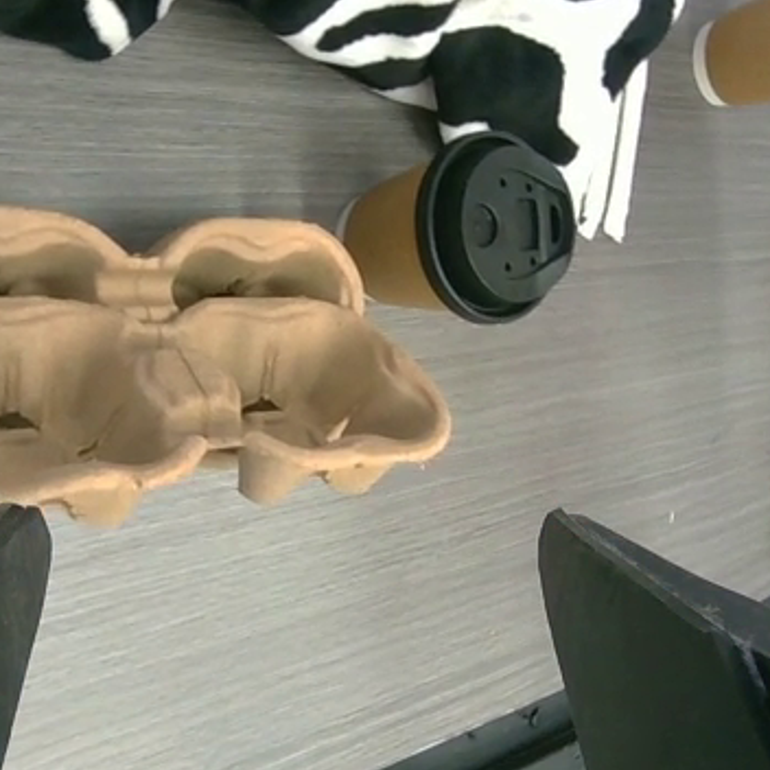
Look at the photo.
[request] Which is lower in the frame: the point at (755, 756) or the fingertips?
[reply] The point at (755, 756).
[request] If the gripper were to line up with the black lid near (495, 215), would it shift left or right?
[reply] right
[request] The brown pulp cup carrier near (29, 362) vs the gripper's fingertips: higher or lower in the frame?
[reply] Higher.
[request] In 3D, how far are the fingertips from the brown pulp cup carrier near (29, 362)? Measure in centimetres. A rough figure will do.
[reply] 19
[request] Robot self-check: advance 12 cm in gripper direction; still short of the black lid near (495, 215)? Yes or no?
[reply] Yes.
